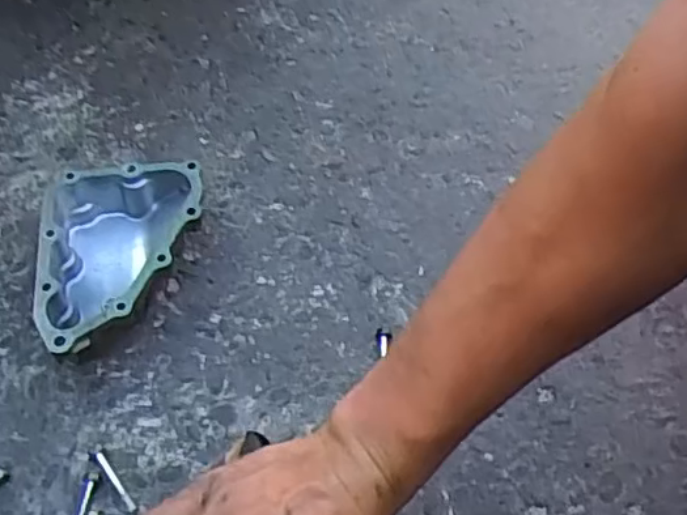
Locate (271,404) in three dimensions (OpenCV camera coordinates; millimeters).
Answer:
(-50, 102, 527)

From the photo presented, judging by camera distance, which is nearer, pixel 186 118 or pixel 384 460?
pixel 384 460

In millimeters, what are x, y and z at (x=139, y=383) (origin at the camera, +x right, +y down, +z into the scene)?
(-143, 88, 531)

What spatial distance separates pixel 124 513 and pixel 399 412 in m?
0.225

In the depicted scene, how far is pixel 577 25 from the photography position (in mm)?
752

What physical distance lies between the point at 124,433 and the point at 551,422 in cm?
29.1

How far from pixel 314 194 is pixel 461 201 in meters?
0.122

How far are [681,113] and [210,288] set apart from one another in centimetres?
37.6

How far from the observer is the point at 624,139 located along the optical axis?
29.4 cm

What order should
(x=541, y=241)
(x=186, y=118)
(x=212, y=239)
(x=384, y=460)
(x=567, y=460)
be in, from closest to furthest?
(x=541, y=241), (x=384, y=460), (x=567, y=460), (x=212, y=239), (x=186, y=118)

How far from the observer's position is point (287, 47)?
70.9 cm

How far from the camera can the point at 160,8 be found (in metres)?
0.726

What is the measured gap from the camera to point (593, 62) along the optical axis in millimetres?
723

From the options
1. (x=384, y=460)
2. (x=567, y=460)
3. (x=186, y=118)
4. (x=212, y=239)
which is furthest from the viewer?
(x=186, y=118)

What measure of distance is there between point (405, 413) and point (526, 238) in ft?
0.326

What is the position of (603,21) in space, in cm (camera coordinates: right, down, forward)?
(26.0, -23.5, 75.5)

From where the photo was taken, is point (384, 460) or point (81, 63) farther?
point (81, 63)

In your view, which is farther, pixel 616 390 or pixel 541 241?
pixel 616 390

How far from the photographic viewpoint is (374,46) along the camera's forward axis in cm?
71.7

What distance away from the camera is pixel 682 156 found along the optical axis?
291mm

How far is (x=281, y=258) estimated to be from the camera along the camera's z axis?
590 millimetres

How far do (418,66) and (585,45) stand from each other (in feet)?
0.560

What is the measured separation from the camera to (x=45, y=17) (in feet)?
2.349
